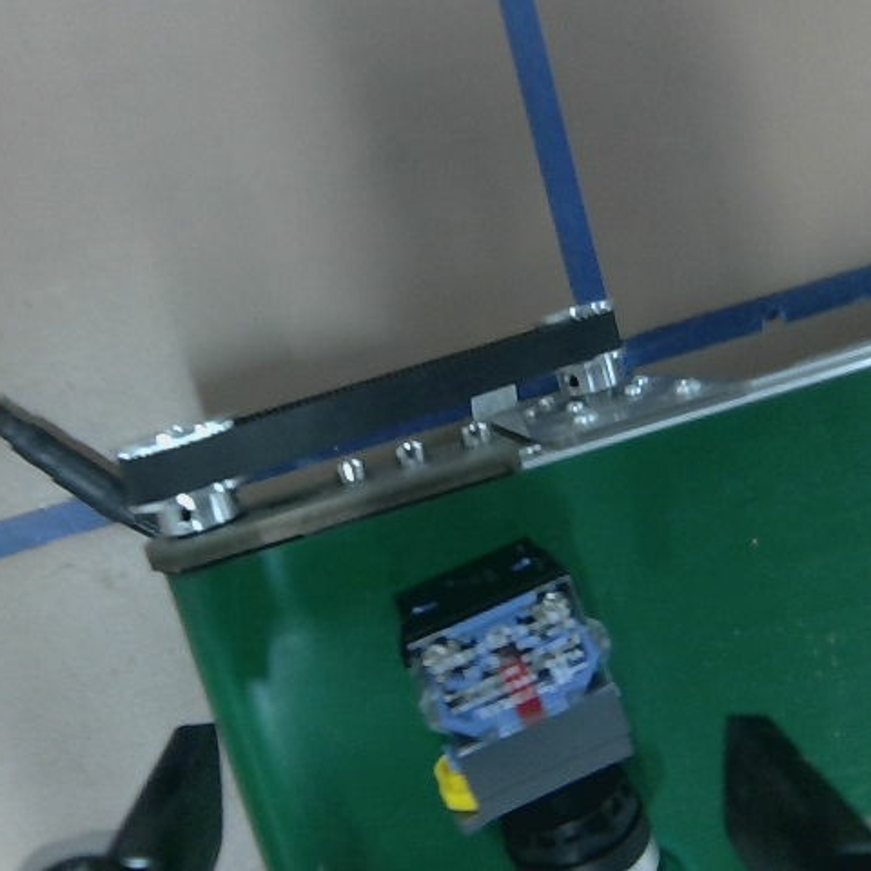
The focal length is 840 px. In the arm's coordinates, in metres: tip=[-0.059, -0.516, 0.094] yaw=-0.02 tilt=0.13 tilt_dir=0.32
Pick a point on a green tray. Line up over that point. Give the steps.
Green tray: at (772, 554)
Where the gripper would land: (455, 716)
Gap right in the image ≈ 0.074 m
Gap up in the image ≈ 0.027 m
Image right, in the arm's axes = (cos(yaw), sin(yaw)) = (cos(-0.02), sin(-0.02)) = (1.000, -0.020)
Image up, in the arm's axes = (-sin(yaw), cos(yaw)) = (0.020, 1.000)
Move = gap right · image right + gap up · image up = 0.074 · (1.000, -0.020) + 0.027 · (0.020, 1.000) = (0.075, 0.026) m
Goal = tip + move = (-0.059, -0.516) + (0.075, 0.026) = (0.016, -0.490) m
Length of the move = √(0.075² + 0.026²) = 0.079 m
Lined up before the move (within 0.02 m)? 0.079 ≥ 0.02, so no
